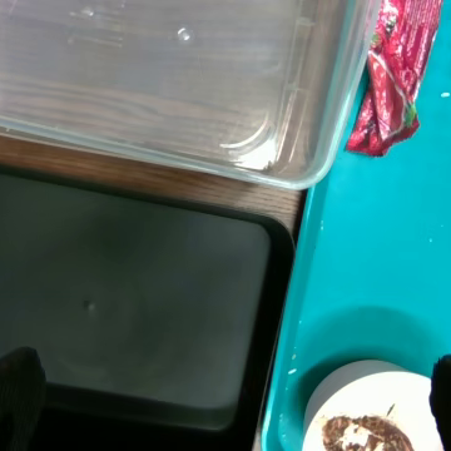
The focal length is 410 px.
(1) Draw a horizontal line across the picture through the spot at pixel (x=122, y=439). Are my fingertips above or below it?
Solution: Above
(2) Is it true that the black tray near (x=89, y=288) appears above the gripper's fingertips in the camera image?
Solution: Yes
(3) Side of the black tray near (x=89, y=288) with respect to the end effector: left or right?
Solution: Left
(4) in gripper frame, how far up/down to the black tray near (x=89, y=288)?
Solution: Down 4.1 inches
